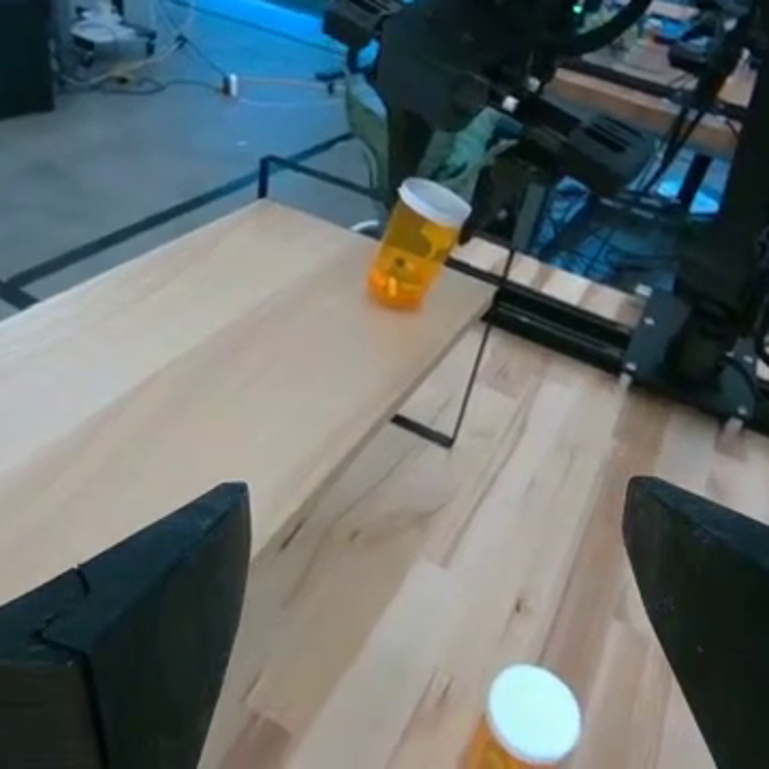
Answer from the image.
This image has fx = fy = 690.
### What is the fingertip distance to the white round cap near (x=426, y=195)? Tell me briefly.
About 0.317 m straight-line.

